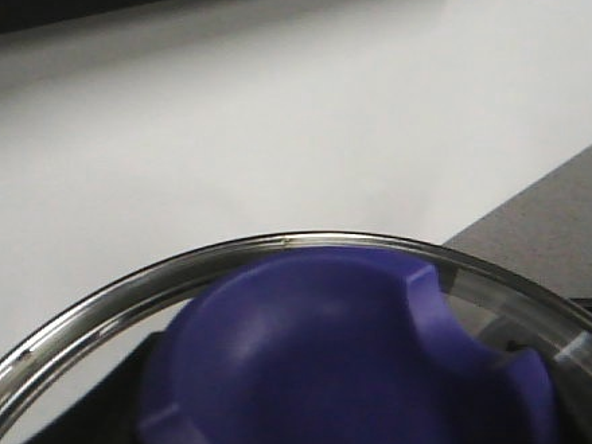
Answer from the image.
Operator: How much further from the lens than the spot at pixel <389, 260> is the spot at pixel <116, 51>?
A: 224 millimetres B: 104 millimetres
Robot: A
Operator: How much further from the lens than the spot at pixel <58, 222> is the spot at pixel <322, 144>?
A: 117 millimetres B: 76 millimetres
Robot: A
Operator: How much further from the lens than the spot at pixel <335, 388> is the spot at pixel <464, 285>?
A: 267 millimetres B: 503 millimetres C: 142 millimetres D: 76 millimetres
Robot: D
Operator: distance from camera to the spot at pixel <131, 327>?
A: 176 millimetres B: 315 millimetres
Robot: A
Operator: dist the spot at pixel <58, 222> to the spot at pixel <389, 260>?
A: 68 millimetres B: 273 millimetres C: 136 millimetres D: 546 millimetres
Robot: B
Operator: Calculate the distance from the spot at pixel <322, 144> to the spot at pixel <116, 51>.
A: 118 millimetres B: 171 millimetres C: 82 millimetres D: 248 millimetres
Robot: B
